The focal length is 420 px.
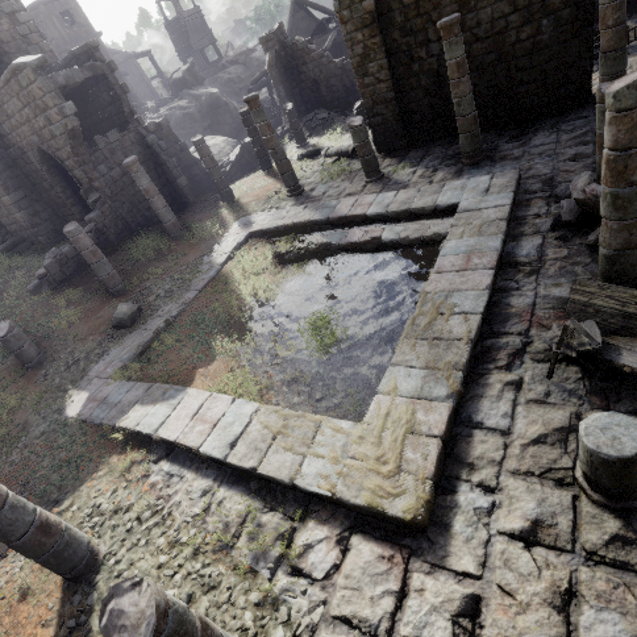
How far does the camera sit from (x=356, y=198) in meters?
13.7

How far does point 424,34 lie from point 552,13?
3.67m

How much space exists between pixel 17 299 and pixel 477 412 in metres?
15.8

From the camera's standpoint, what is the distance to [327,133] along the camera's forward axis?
2375cm

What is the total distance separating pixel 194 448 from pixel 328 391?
266 centimetres

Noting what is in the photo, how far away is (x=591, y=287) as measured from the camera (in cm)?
674

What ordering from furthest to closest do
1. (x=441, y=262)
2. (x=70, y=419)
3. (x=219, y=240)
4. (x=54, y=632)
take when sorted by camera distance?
(x=219, y=240) → (x=70, y=419) → (x=441, y=262) → (x=54, y=632)

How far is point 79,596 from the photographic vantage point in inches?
242

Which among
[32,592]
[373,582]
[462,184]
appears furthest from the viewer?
[462,184]

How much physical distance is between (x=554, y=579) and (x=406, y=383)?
3.12 metres

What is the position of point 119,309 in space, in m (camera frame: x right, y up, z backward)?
(-6.08, 0.26, -12.56)

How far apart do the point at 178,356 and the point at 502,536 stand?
332 inches

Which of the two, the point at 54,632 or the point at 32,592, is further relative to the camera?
the point at 32,592

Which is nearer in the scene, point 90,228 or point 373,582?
point 373,582

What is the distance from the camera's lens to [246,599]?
546 cm

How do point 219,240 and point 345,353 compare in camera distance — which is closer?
point 345,353

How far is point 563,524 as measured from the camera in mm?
4914

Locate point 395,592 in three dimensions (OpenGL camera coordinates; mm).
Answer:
(895, -3224, -4986)

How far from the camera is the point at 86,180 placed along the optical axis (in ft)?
53.6

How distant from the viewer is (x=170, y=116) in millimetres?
29184

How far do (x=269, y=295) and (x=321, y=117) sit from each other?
1716 cm

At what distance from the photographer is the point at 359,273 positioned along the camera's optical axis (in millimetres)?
11259

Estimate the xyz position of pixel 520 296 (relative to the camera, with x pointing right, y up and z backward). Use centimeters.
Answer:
(369, 40, -788)
